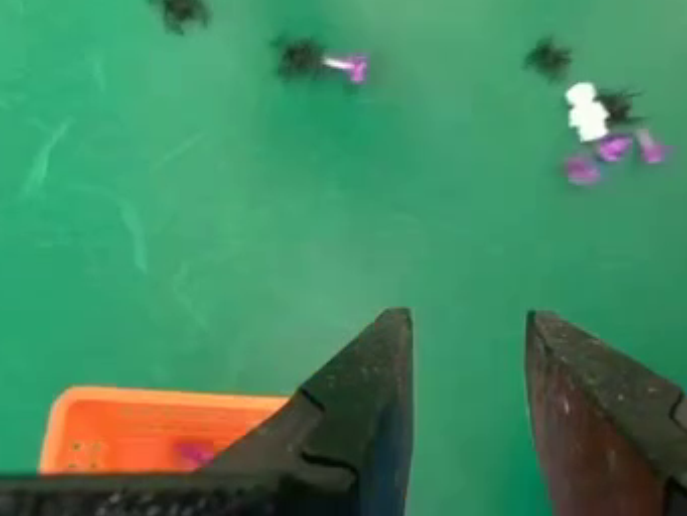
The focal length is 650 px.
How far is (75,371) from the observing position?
0.975 ft

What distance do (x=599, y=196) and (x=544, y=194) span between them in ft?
0.117

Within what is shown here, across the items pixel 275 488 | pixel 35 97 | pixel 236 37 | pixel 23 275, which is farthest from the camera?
pixel 236 37

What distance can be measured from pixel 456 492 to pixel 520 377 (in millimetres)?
66

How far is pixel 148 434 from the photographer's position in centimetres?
28.2

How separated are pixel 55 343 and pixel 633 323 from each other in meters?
0.291

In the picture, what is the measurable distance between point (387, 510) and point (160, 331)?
248 mm

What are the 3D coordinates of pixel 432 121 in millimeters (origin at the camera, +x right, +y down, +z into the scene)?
(51, -77, 363)

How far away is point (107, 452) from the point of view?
0.281m

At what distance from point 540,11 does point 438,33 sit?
0.250 feet

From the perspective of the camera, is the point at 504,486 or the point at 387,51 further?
the point at 387,51

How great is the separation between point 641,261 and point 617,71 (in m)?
0.127

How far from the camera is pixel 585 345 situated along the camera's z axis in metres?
0.088

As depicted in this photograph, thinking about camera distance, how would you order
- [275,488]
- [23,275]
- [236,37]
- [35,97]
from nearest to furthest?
[275,488] → [23,275] → [35,97] → [236,37]

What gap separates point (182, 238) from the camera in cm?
32.0

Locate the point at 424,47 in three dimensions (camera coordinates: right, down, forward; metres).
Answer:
(0.048, -0.124, 0.376)

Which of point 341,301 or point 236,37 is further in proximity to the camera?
point 236,37

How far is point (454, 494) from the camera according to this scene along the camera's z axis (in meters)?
0.310

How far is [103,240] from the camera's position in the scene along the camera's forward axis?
1.029 ft

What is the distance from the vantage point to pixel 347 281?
12.97 inches

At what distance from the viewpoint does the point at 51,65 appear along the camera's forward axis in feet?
1.089

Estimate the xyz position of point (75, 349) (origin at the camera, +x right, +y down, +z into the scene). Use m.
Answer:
(-0.115, 0.039, 0.299)

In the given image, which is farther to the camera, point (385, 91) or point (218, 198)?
point (385, 91)
